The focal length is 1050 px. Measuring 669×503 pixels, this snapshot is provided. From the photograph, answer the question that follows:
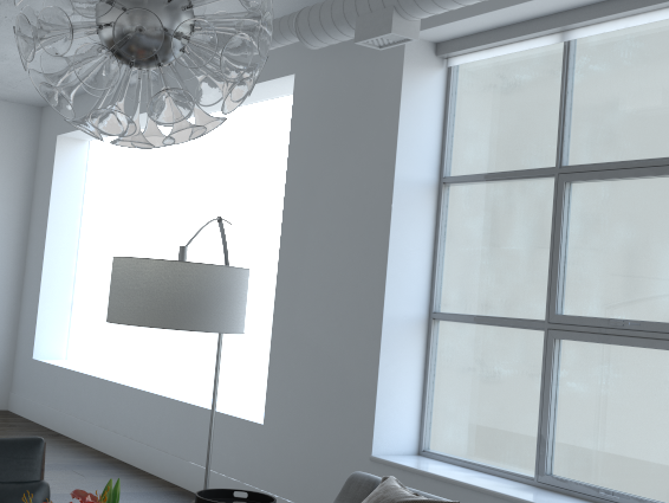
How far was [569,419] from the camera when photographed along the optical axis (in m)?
15.6

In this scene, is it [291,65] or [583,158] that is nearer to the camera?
[291,65]

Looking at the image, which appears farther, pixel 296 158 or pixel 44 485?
pixel 296 158

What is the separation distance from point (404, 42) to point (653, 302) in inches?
507

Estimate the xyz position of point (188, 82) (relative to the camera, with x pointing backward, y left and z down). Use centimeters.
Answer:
(-817, 115, -133)

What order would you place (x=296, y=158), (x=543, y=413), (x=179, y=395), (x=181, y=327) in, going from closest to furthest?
(x=181, y=327)
(x=543, y=413)
(x=296, y=158)
(x=179, y=395)

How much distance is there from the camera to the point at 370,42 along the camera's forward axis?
506cm

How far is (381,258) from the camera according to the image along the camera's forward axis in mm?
5869

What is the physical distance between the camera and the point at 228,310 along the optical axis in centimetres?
315

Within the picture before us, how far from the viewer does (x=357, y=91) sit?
6227 millimetres

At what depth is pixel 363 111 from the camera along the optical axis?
6154 mm

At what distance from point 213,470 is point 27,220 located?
4.90 m

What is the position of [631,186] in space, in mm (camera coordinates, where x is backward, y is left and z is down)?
(-17060, -4785, -1054)

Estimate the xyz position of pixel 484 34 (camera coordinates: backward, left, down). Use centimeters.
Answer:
(-568, -81, -117)

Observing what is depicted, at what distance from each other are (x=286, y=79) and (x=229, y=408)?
235 centimetres

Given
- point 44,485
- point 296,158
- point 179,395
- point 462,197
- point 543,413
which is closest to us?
point 44,485

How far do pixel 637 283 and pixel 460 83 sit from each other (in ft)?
13.4

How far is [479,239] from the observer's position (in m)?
14.8

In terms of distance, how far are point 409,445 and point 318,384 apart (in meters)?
0.68

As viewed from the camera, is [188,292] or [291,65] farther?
[291,65]

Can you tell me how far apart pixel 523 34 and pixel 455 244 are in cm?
909

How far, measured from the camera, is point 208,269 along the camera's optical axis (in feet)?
10.2

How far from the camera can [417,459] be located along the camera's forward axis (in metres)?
5.75
